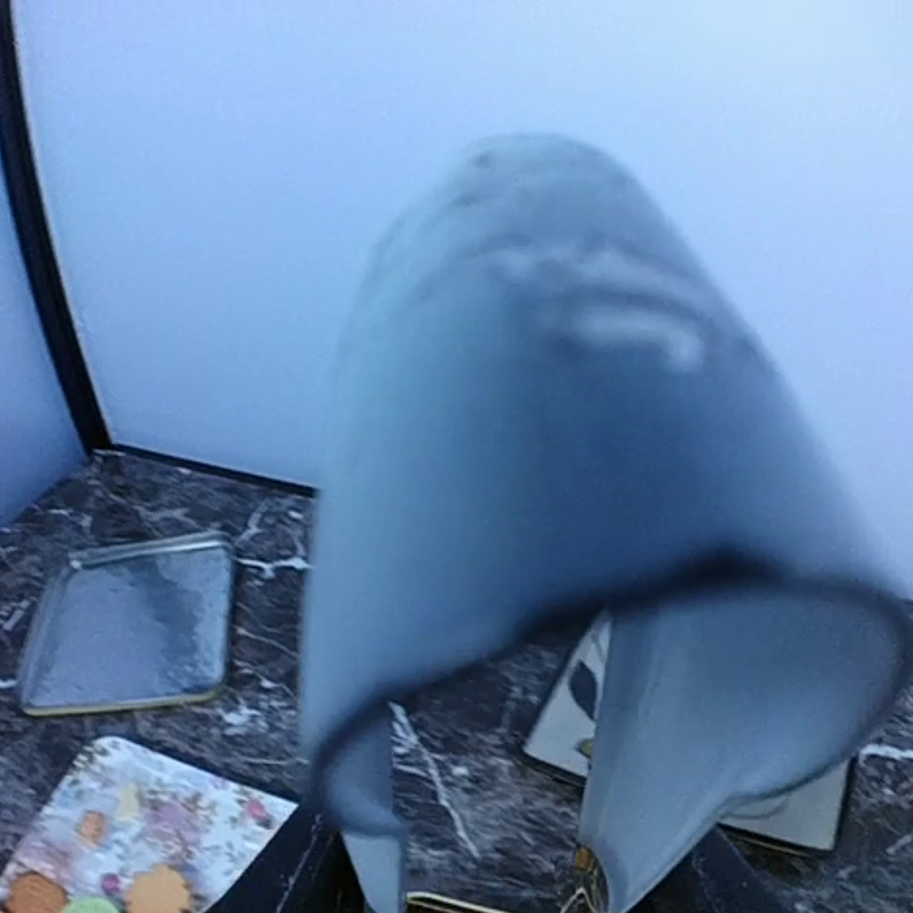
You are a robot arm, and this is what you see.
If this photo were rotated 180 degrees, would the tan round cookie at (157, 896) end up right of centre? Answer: yes
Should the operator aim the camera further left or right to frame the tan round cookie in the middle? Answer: left
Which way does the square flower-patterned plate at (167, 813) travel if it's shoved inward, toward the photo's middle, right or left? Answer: right
